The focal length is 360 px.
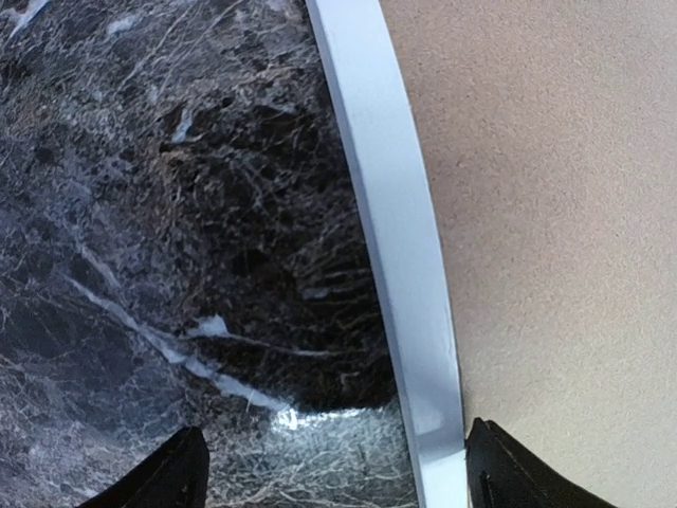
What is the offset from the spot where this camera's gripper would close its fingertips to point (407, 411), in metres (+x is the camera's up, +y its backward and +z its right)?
(0.008, -0.007, 0.021)

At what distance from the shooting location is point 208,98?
0.283 ft

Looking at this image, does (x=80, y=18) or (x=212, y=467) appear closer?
(x=80, y=18)

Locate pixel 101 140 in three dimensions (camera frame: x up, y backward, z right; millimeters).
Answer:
(32, -85, -64)

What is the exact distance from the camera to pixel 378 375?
0.10 metres

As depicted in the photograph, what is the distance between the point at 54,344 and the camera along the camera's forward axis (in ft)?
0.30

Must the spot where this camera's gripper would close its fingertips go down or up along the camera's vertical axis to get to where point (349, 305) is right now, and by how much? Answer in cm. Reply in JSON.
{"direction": "up", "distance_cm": 4.0}

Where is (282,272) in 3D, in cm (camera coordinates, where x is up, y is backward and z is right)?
(-0.5, -9.6, -1.2)

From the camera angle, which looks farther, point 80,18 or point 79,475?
point 79,475

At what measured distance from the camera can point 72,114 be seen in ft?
0.27

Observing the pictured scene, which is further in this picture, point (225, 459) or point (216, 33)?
point (225, 459)

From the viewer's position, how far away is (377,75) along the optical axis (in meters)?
0.09

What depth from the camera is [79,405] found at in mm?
97

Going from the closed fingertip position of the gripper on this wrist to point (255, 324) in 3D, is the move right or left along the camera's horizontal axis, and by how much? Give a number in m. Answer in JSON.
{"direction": "left", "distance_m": 0.023}

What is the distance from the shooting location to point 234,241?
0.09 metres

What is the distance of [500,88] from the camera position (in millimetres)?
90

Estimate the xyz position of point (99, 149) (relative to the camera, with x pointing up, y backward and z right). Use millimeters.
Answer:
(30, -85, -64)

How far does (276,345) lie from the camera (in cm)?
9.9

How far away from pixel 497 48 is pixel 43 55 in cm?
14.0

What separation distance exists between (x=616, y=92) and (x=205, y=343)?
0.16m

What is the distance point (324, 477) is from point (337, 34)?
5.40 inches

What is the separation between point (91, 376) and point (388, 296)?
3.79 inches

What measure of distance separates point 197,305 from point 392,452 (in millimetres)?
80

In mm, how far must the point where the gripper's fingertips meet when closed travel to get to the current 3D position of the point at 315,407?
15

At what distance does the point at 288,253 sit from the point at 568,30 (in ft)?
0.39
